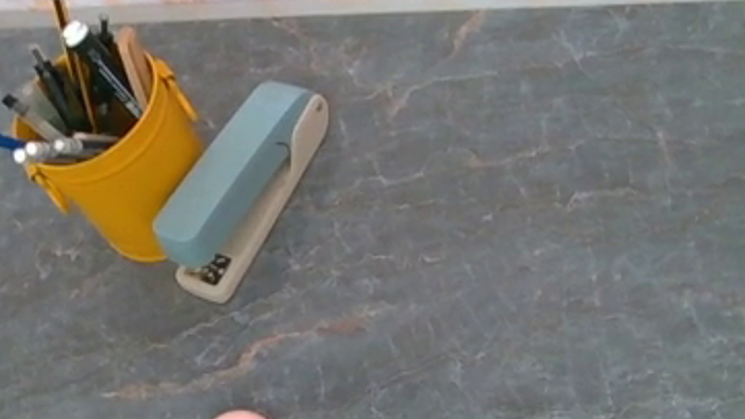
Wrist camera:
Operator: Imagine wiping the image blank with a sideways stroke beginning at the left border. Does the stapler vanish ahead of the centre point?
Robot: Yes.
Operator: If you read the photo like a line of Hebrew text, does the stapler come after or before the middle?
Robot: After.
